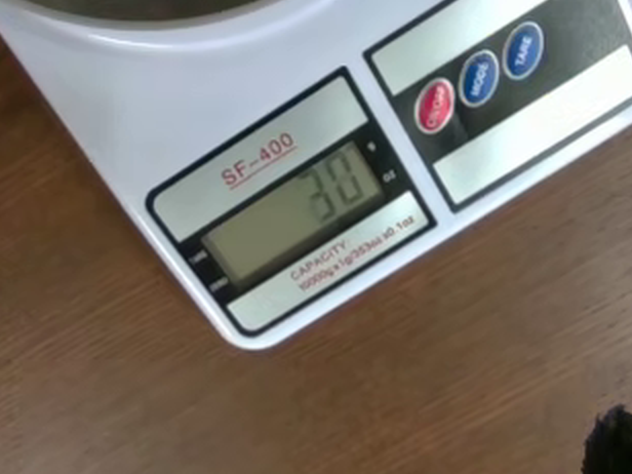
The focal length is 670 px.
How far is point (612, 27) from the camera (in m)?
0.188
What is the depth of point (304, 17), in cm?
17.9
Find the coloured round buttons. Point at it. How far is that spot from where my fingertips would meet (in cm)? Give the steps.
Where the fingertips would meet: at (279, 442), depth ≈ 9.5 cm
Coloured round buttons: at (477, 79), depth ≈ 18.9 cm
Forward = object depth - fingertip depth = 18.9 - 9.5 = 9.4 cm
Right of the fingertips ≈ 5.5 cm
Down from the fingertips ≈ -7.0 cm
Distance = √(forward² + right² + down²) = √(9.4² + 5.5² + (-7.0)²) = 12.9 cm
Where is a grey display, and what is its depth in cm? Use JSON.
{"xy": [310, 226], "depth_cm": 19.7}
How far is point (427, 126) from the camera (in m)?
0.191
